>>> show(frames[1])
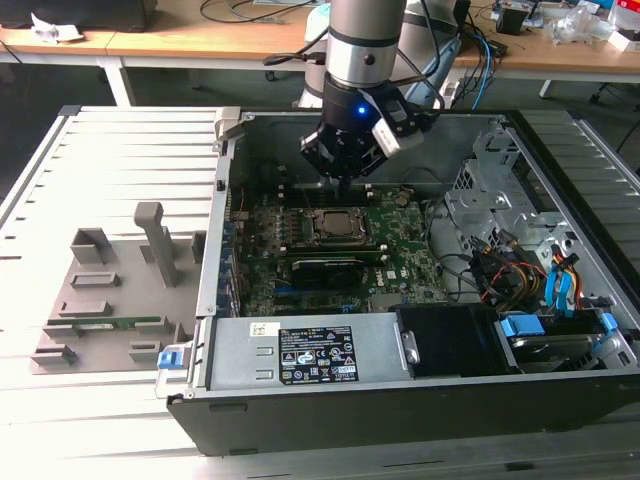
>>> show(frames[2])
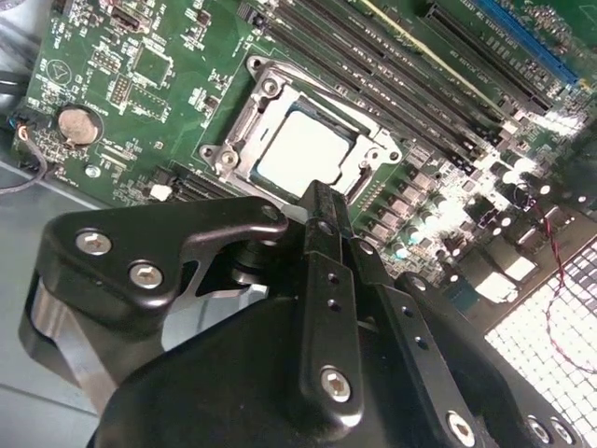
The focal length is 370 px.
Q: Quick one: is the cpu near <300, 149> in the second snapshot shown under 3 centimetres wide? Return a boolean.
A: false
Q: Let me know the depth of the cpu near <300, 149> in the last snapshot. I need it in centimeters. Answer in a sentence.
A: The image puts the cpu near <300, 149> in the last snapshot at a depth of 21.0 centimetres.
